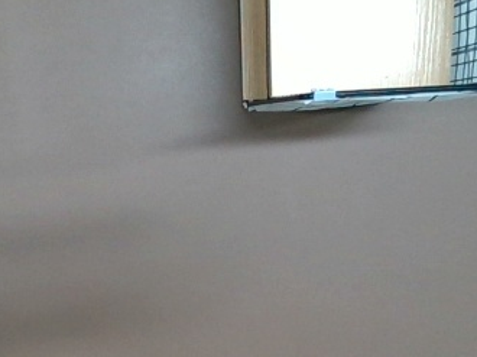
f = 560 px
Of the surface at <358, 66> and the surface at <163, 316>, the surface at <358, 66> is higher.
